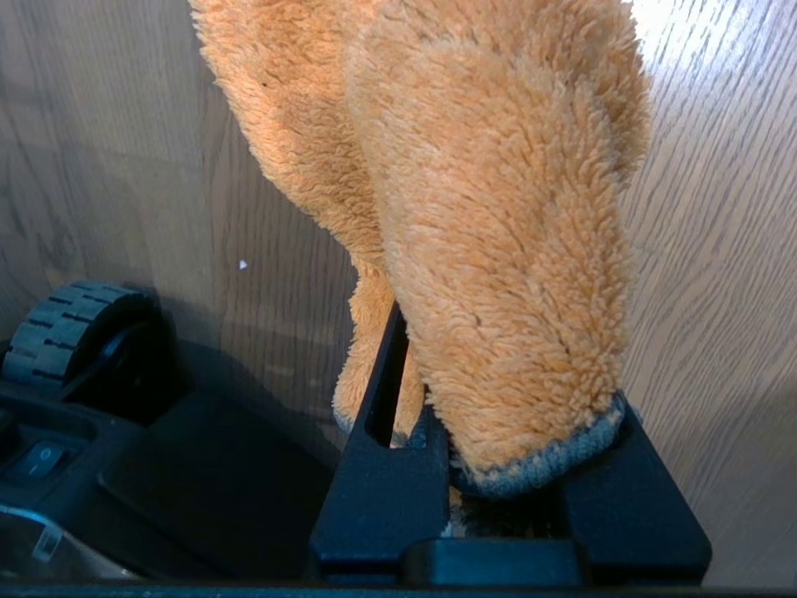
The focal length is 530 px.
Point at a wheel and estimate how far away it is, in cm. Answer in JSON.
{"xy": [70, 325], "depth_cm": 41.0}
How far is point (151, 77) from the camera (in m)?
0.41
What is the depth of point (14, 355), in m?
0.40
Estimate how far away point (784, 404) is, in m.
0.47
